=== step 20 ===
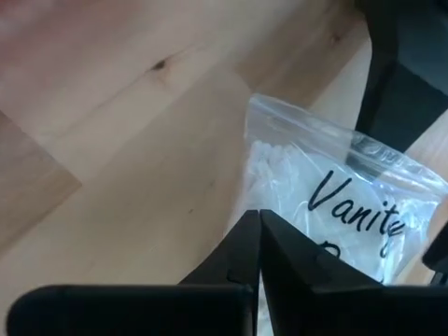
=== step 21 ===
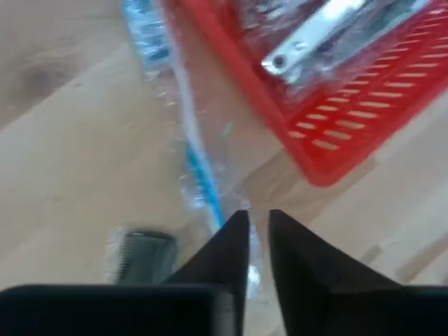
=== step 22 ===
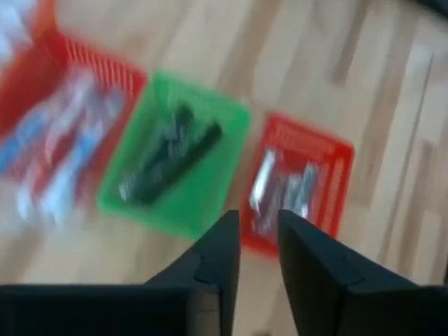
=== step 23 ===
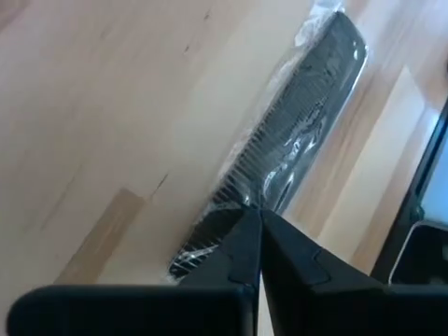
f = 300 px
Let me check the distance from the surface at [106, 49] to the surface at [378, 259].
about 16.6 centimeters
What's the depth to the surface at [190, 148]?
about 9.8 centimeters
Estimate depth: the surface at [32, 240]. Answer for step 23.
about 7.9 centimeters
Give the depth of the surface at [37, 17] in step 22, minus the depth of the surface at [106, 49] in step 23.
22.2 centimeters
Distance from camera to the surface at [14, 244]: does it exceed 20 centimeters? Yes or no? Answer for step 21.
no
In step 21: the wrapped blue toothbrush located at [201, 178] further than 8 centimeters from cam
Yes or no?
yes
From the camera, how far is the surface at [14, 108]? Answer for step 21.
about 13.6 centimeters
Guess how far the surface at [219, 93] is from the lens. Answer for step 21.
about 15.3 centimeters
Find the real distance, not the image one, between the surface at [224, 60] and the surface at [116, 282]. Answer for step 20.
about 9.7 centimeters
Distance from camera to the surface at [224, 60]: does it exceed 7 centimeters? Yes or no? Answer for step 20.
yes
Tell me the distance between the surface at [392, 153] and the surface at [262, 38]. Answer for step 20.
about 7.7 centimeters
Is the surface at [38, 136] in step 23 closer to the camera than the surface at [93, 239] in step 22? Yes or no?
yes
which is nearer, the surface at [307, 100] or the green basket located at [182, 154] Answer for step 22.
the green basket located at [182, 154]
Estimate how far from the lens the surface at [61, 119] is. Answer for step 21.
about 14.0 centimeters
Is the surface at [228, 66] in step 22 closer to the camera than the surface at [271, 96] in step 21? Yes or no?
no
